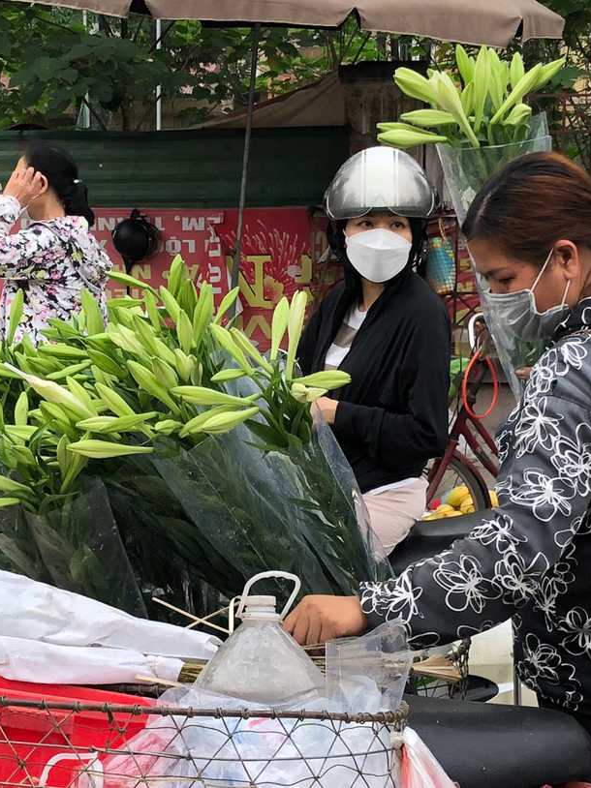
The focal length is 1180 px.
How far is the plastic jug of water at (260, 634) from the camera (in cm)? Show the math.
Edge pixels: (272, 570), (273, 706)
Actual size ≈ 16.5 cm
Apparent size = √((273 − 272)² + (706 − 570)²) = 136 px
Distance = focal length × actual size / apparent size = 1180 × 16.5 / 136 = 143.2 cm
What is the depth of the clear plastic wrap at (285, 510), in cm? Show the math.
Edge pixels: (240, 425), (307, 593)
Actual size ≈ 26.3 cm
Apparent size = √((307 − 240)² + (593 − 425)²) = 181 px
Distance = focal length × actual size / apparent size = 1180 × 26.3 / 181 = 171.5 cm
